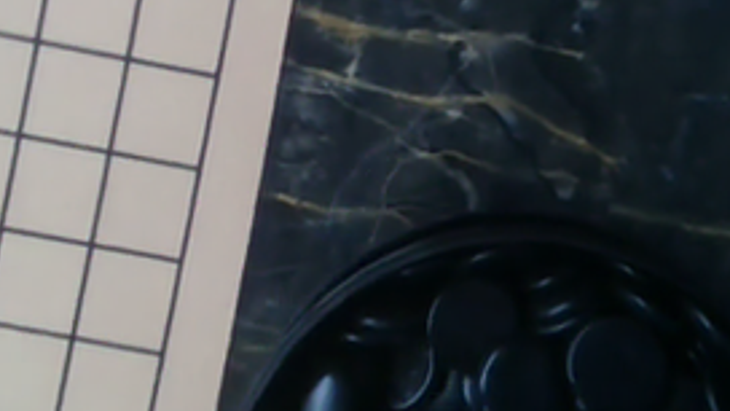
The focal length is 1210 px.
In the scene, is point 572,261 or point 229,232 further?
point 229,232

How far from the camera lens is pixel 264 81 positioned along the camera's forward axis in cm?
30.6

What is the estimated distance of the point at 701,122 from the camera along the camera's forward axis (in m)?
0.303

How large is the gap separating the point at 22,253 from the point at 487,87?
0.407ft

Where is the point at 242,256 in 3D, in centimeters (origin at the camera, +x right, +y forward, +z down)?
(-3.1, 31.1, 1.3)

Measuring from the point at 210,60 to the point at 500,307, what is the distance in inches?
3.89

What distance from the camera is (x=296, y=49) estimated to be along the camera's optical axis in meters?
0.305

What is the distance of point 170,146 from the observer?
309 millimetres

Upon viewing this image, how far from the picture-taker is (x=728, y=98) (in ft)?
0.991

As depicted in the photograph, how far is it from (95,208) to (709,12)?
0.163 meters

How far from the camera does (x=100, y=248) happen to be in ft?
1.023

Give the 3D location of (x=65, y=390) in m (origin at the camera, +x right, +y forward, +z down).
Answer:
(-0.075, 0.315, 0.046)

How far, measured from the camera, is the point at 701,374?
26.0cm

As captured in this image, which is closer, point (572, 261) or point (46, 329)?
point (572, 261)

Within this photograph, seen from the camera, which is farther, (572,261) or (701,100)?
(701,100)

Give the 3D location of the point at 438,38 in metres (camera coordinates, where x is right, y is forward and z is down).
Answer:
(0.019, 0.304, -0.042)

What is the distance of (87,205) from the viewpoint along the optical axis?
0.311 m

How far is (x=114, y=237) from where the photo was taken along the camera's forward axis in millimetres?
311

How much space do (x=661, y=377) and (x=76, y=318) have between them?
0.480 ft

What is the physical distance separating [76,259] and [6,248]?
17 millimetres

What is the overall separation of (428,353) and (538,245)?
1.33 inches
